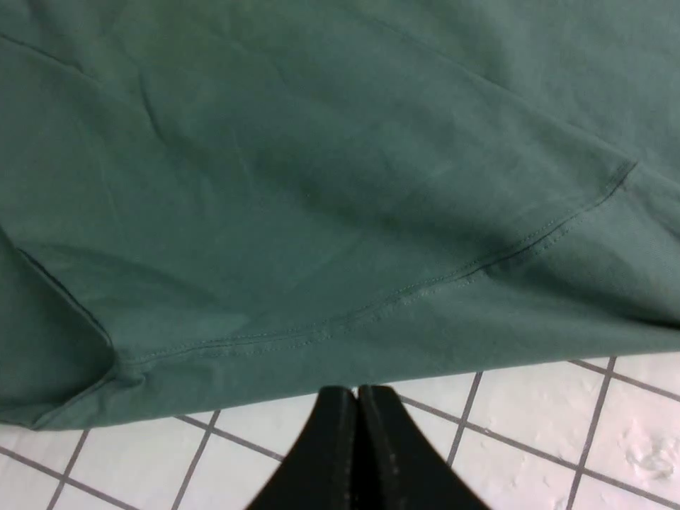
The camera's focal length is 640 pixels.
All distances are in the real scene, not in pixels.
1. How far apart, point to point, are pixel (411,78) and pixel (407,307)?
4.3 inches.
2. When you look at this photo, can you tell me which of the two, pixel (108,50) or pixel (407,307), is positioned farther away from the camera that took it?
Pixel (108,50).
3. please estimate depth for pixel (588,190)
11.2 inches.
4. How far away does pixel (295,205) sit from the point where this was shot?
11.3 inches.
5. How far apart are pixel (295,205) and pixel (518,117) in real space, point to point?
4.3 inches.
